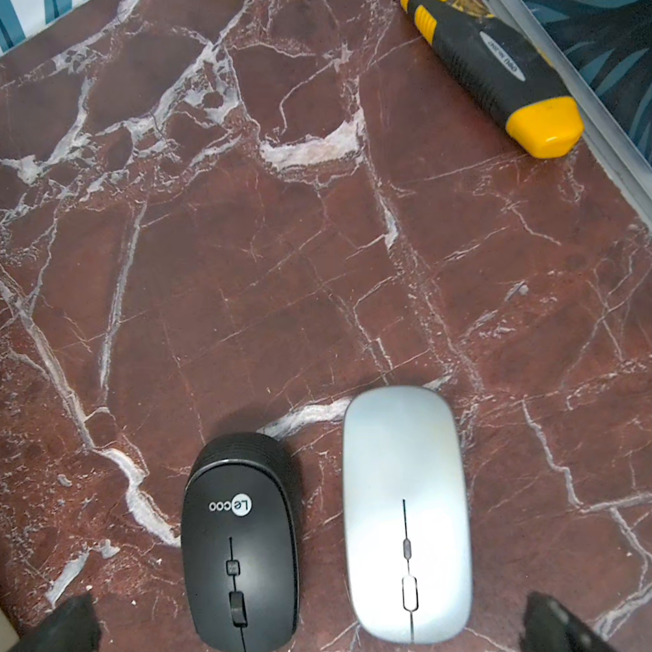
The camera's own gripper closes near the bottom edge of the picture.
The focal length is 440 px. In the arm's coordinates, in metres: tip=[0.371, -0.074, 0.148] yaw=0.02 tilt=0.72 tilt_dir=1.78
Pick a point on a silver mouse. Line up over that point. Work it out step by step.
Silver mouse: pixel (406, 514)
Where the gripper would land: (349, 546)
Offset right in the image: about 0.026 m
Offset up in the image: about 0.013 m
Image right, in the arm's axes = (cos(yaw), sin(yaw)) = (cos(0.02), sin(0.02)) = (1.000, 0.020)
Image up, in the arm's axes = (-sin(yaw), cos(yaw)) = (-0.020, 1.000)
Move = offset right * image right + offset up * image up = 0.026 * (1.000, 0.020) + 0.013 * (-0.020, 1.000) = (0.026, 0.014) m
Target = tip + move = (0.371, -0.074) + (0.026, 0.014) = (0.397, -0.060) m
Distance to move = sqrt(0.026^2 + 0.014^2) = 0.030 m
Lined up to begin with (within 0.02 m)? 0.030 >= 0.02, so no
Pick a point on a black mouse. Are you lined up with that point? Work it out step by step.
Black mouse: pixel (241, 545)
Where the gripper would land: (349, 546)
Offset right in the image: about -0.049 m
Offset up in the image: about 0.000 m
Image right, in the arm's axes = (cos(yaw), sin(yaw)) = (cos(0.02), sin(0.02)) = (1.000, 0.020)
Image up, in the arm's axes = (-sin(yaw), cos(yaw)) = (-0.020, 1.000)
Move = offset right * image right + offset up * image up = -0.049 * (1.000, 0.020) + 0.000 * (-0.020, 1.000) = (-0.049, -0.001) m
Target = tip + move = (0.371, -0.074) + (-0.049, -0.001) = (0.322, -0.075) m
Distance to move = sqrt((-0.049)^2 + (-0.001)^2) = 0.049 m
Lined up (within 0.02 m)? 0.049 >= 0.02, so no
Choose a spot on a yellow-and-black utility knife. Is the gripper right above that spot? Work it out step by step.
Yellow-and-black utility knife: pixel (497, 71)
Where the gripper would land: (349, 546)
Offset right in the image: about 0.086 m
Offset up in the image: about 0.227 m
Image right, in the arm's axes = (cos(yaw), sin(yaw)) = (cos(0.02), sin(0.02)) = (1.000, 0.020)
Image up, in the arm's axes = (-sin(yaw), cos(yaw)) = (-0.020, 1.000)
Move = offset right * image right + offset up * image up = 0.086 * (1.000, 0.020) + 0.227 * (-0.020, 1.000) = (0.081, 0.229) m
Target = tip + move = (0.371, -0.074) + (0.081, 0.229) = (0.452, 0.155) m
Distance to move = sqrt(0.081^2 + 0.229^2) = 0.243 m
Lined up (within 0.02 m)? 0.243 >= 0.02, so no
